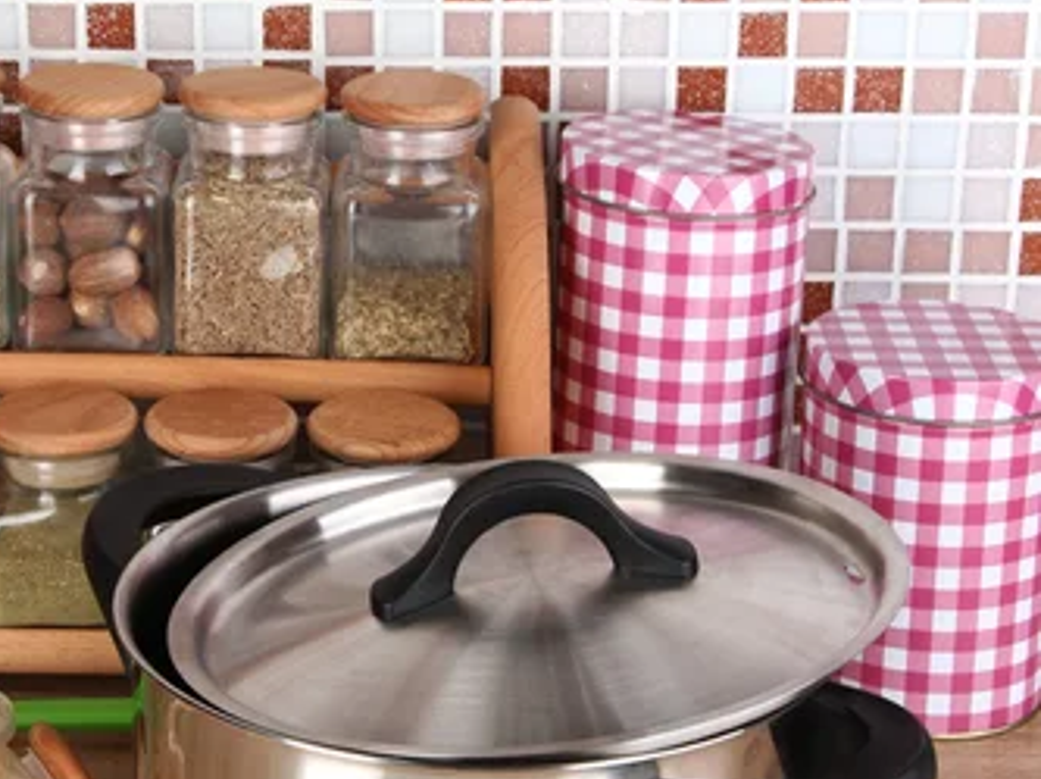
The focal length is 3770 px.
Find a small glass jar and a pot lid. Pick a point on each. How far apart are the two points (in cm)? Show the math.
Small glass jar: at (411, 220), depth ≈ 134.5 cm
Pot lid: at (539, 611), depth ≈ 112.4 cm
Offset across the image ≈ 12.8 cm
Depth offset = 134.5 - 112.4 = 22.1 cm
Straight-line distance = sqrt(offset across the image^2 + depth offset^2) = sqrt(12.8^2 + 22.1^2) = 25.5 cm
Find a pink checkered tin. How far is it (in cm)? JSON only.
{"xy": [679, 283], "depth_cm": 132.7}
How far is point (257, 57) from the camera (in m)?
1.418
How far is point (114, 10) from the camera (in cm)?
141.3
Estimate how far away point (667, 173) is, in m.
1.317
